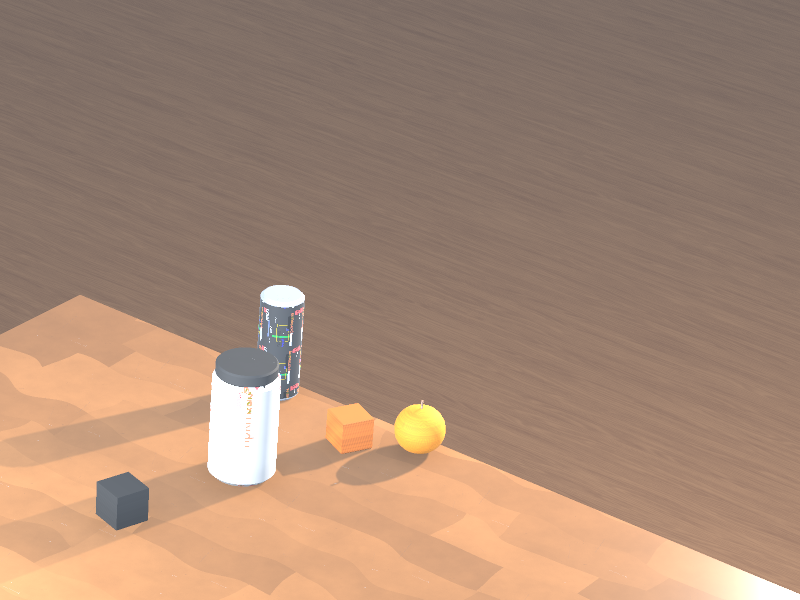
What's the camera depth reading for the can at pixel (283, 333) (feet)? Just the number.
Answer:
12.0
Let me check the distance from the jar at pixel (244, 416) to the can at pixel (283, 333). Use feet. Just the number.
Answer:
0.7
Looking at this photo, is point (130, 486) or point (517, 237) farther from where the picture was taken?
Answer:
point (517, 237)
Estimate the distance between the camera and the cube at pixel (349, 428). Use feet. Just the number.
Answer:
11.7
I want to know how far the cube at pixel (349, 428) is from point (238, 351). Use feet. Just the number.
Answer:
0.6
